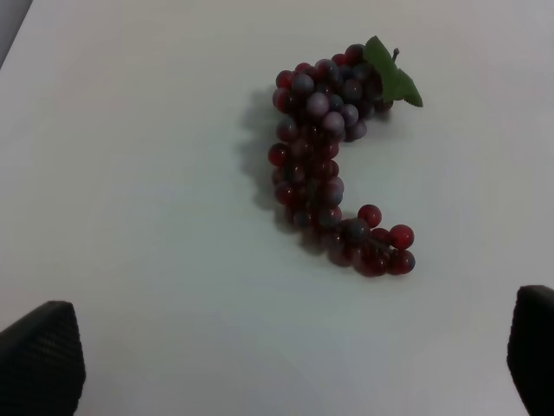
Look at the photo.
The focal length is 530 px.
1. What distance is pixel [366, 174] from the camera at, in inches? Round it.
18 in.
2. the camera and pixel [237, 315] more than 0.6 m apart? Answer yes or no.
No.
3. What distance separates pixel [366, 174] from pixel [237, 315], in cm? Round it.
16 cm.
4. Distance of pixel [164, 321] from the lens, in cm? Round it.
37 cm.
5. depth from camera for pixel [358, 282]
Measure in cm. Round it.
39 cm.
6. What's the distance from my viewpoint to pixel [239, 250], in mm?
405 mm.
